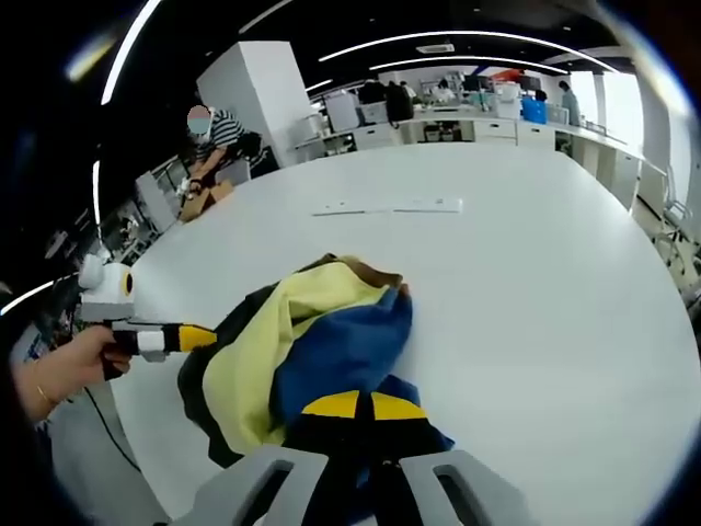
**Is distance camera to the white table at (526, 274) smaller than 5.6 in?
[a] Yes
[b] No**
b

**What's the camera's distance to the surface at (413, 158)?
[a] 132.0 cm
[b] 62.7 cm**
b

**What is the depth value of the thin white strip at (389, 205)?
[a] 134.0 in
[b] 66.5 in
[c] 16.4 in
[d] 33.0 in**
c

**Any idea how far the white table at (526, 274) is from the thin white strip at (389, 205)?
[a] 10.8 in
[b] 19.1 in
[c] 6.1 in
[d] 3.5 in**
a

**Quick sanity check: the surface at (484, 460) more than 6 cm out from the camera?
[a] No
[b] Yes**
b

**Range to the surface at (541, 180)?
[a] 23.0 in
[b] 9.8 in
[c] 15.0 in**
c

